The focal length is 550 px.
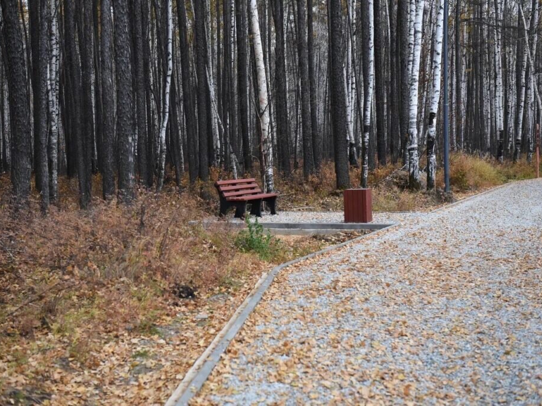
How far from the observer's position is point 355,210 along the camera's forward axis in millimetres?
12429

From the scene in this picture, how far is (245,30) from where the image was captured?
20.8 m

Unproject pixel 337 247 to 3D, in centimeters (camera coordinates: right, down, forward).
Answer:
(120, 80, 986)

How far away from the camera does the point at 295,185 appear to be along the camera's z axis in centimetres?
1895

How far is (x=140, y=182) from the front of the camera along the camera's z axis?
690 inches

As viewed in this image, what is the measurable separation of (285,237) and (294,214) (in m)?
3.38

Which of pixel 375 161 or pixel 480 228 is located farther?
pixel 375 161

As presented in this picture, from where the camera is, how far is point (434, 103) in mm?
16652

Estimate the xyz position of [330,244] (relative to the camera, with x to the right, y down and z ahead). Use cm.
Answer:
(117, 82, 1083)

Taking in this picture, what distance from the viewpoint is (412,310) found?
6199 mm

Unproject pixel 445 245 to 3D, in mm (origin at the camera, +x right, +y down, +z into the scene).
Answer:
(3066, 751, 9661)

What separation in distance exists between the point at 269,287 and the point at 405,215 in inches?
295

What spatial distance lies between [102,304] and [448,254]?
5.59 m

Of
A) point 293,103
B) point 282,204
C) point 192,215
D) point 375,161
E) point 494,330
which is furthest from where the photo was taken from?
point 293,103

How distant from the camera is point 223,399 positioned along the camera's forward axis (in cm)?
406

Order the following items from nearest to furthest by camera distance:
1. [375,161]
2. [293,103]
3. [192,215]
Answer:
[192,215], [375,161], [293,103]

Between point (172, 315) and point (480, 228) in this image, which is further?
point (480, 228)

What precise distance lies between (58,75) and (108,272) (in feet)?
50.4

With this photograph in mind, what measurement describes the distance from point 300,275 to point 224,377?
11.6 feet

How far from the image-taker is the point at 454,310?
20.2 ft

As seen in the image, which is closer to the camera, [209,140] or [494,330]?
[494,330]

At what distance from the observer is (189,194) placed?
16333 millimetres

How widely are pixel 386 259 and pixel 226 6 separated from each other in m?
15.7
